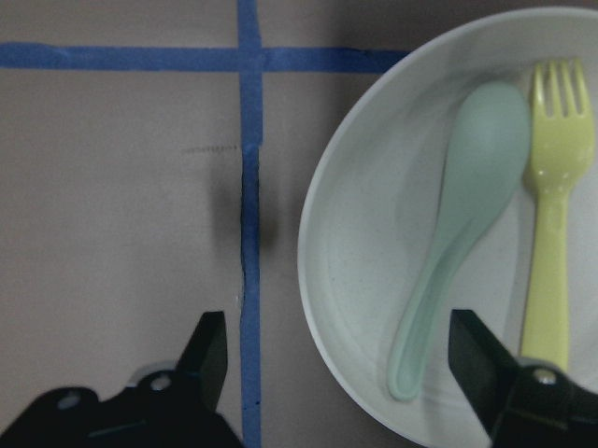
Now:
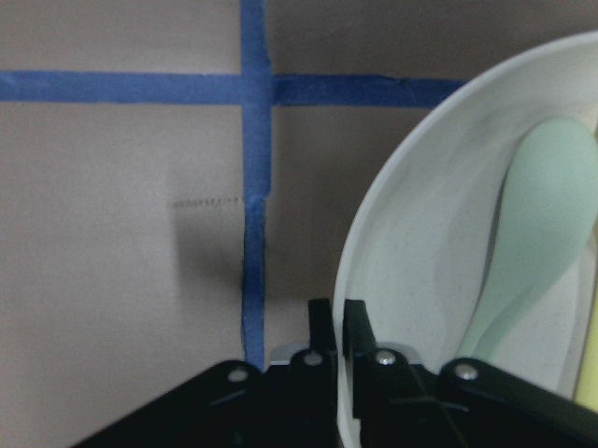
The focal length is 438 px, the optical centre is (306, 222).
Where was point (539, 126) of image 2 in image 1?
[475, 85]
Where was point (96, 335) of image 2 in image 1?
[127, 255]
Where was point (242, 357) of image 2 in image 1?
[242, 277]
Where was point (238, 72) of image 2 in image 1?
[236, 46]
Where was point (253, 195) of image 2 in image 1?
[249, 144]
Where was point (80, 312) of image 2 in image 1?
[116, 236]
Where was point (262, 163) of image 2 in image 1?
[255, 118]
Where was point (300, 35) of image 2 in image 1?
[284, 16]
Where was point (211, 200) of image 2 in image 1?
[216, 147]
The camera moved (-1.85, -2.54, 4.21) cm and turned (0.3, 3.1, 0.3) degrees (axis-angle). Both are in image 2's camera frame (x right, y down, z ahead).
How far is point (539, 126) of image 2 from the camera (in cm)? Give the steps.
Match in image 1: (475, 85)
Lens distortion: small
With the camera's turn undone = (475, 85) rotated by (-0.3, -3.1, -0.3) degrees = (447, 89)
Parallax in x = 447 - 539 = -92 px
Pixels from centre = 447 - 306 = 141 px
Depth = (focal length · move right - pixels from centre · move ahead) / parallax = (438 · (-1.85) - 141 · 4.21) / (-92) = (-810.3 - 593.61) / (-92) = -1403.91 / (-92) = 15.3 cm
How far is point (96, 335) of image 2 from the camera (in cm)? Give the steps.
Match in image 1: (127, 255)
Lens distortion: small
With the camera's turn undone = (127, 255) rotated by (-0.3, -3.1, -0.3) degrees = (99, 259)
Parallax in y = 259 - 335 = -76 px
Pixels from centre = 259 - 222 = 37 px
Depth = (focal length · move down - pixels from centre · move ahead) / parallax = (438 · (-2.54) - 37 · 4.21) / (-76) = (-1112.52 - 155.77) / (-76) = -1268.29 / (-76) = 16.7 cm
